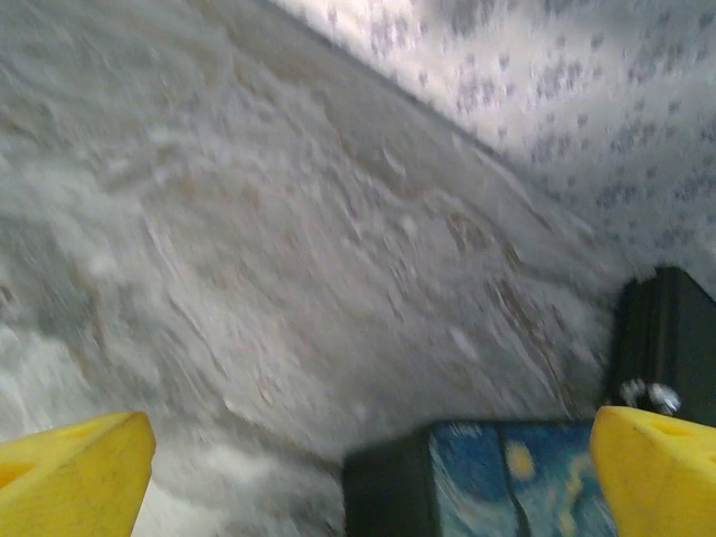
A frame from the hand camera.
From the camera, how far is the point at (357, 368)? 297 mm
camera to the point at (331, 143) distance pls 388 mm
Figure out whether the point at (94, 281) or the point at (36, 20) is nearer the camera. the point at (94, 281)
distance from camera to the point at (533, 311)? 419 mm
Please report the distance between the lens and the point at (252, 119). 355 mm
